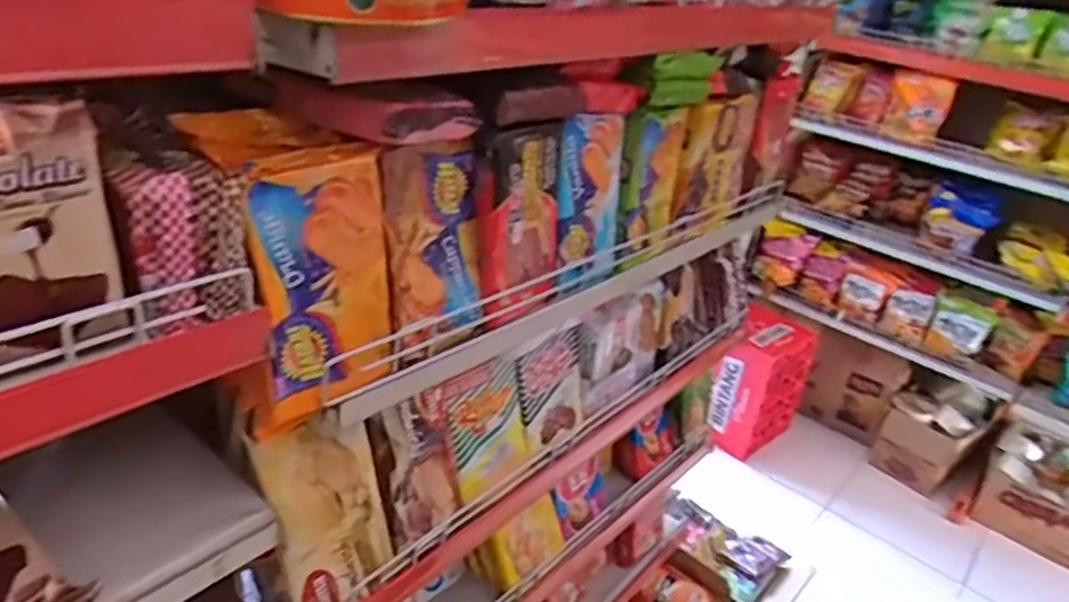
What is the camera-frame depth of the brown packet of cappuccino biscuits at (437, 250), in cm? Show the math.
Opposite edges: (423, 144), (441, 350)
Real size parallel to the image plane ≈ 18.0 cm
Size in the image = √((441 - 423)² + (350 - 144)²) = 207 px
Focal length ≈ 720 px
Depth = focal length · real size / size in the image = 720 · 18.0 / 207 = 62.6 cm
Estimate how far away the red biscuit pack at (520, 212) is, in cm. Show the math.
Opposite edges: (520, 126), (513, 319)
Real size parallel to the image plane ≈ 18.5 cm
Size in the image = √((520 - 513)² + (319 - 126)²) = 193 px
Depth = focal length · real size / size in the image = 720 · 18.5 / 193 = 69.0 cm
